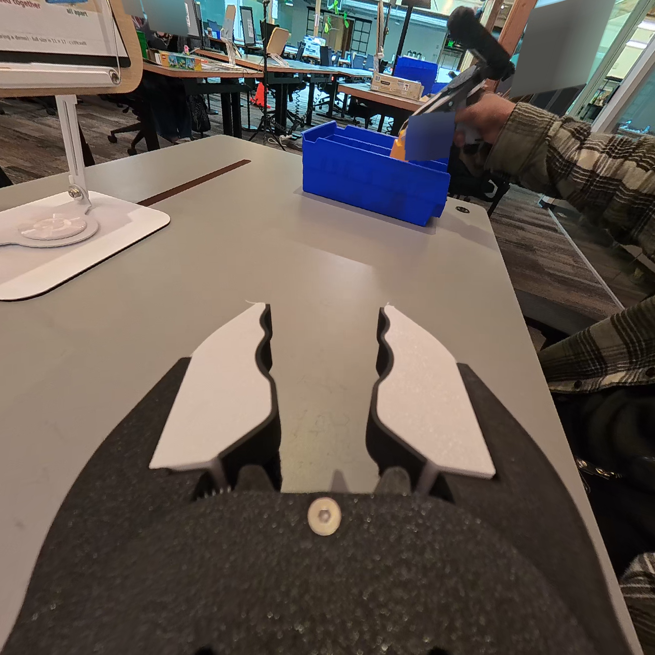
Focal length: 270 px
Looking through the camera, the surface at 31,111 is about 9.5 ft away.
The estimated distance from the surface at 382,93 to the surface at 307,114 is 12.4 ft.
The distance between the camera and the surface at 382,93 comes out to 5.0 ft.
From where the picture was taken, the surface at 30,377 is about 0.7 ft away.
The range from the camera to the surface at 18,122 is 8.4 ft.
